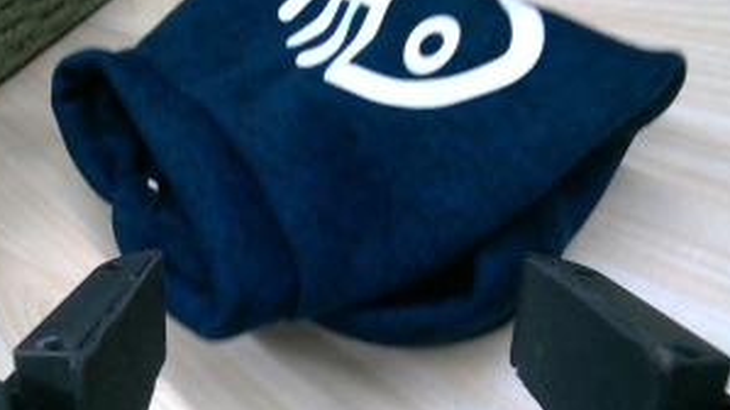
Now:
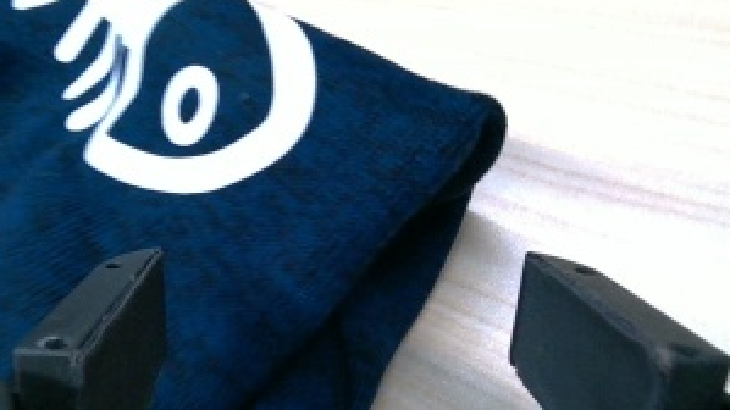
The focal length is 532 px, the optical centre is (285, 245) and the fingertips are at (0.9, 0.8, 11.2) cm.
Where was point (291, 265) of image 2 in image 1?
[527, 148]
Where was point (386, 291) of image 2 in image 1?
[575, 194]
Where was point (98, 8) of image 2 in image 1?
out of view
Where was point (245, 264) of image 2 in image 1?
[480, 151]
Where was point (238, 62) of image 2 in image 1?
[480, 14]
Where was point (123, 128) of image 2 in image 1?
[365, 58]
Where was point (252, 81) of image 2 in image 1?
[492, 28]
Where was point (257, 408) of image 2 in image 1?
[482, 253]
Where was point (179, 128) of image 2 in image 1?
[419, 60]
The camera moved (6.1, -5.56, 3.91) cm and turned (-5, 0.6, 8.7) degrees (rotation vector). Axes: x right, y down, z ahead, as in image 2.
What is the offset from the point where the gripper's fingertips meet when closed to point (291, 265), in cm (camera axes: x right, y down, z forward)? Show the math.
Match in image 1: (527, 148)
Lens distortion: small
Corrected for the turn = (527, 148) rotated by (5, -0.6, -8.7) degrees = (505, 64)
Parallax in x = 505 - 291 = 214 px
Pixels from centre = 505 - 285 = 220 px
Depth = (focal length · move right - pixels from centre · move ahead) / parallax = (532 · 6.1 - 220 · 3.91) / 214 = (3245.2 - 860.2) / 214 = 2385 / 214 = 11.1 cm
Right of the camera = (x - centre x) · depth / focal length = (291 - 285) · 11.1 / 532 = 0.1 cm
Down from the camera = (y - centre y) · depth / focal length = (265 - 245) · 11.1 / 532 = 0.4 cm
From the fingertips = (right, down, depth) - fingertips = (0.1, 0.4, 11.1) - (0.9, 0.8, 11.2) = (-0.8, -0.4, -0.1) cm
Between the fingers? yes
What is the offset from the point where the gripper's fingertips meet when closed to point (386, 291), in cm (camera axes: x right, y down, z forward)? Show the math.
Match in image 1: (575, 194)
Lens distortion: small
Corrected for the turn = (575, 194) rotated by (5, -0.6, -8.7) degrees = (558, 104)
Parallax in y = 104 - 291 = -187 px
Pixels from centre = 104 - 245 = -141 px
Depth = (focal length · move down - pixels from centre · move ahead) / parallax = (532 · (-5.56) - (-141) · 3.91) / (-187) = (-2957.92 - (-551.31)) / (-187) = -2406.61 / (-187) = 12.9 cm
Right of the camera = (x - centre x) · depth / focal length = (386 - 285) · 12.9 / 532 = 2.4 cm
Down from the camera = (y - centre y) · depth / focal length = (291 - 245) · 12.9 / 532 = 1.1 cm
From the fingertips = (right, down, depth) - fingertips = (2.4, 1.1, 12.9) - (0.9, 0.8, 11.2) = (1.5, 0.3, 1.7) cm
Between the fingers? maybe
